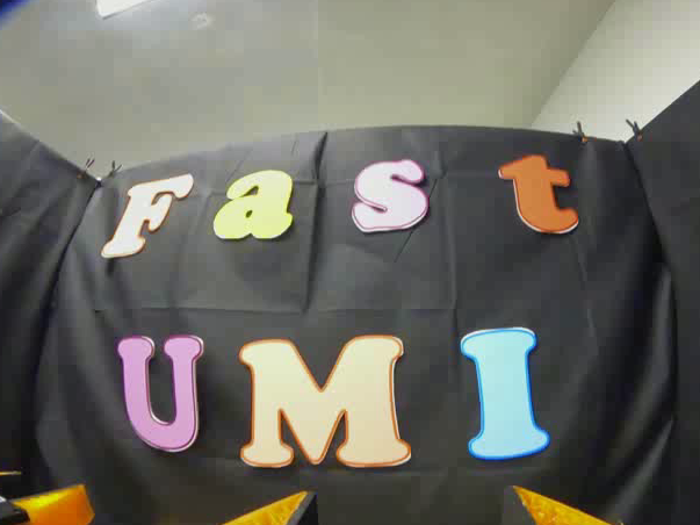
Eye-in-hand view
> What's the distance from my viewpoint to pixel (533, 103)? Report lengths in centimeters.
It's 204.7cm away.
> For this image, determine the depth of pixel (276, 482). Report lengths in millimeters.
636mm.
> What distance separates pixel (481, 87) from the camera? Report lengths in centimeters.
It's 199.8cm away.
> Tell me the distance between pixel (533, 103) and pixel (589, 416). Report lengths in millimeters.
Straight line: 2271mm.
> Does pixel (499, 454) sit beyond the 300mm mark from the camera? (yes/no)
Yes
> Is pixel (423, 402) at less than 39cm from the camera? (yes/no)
No
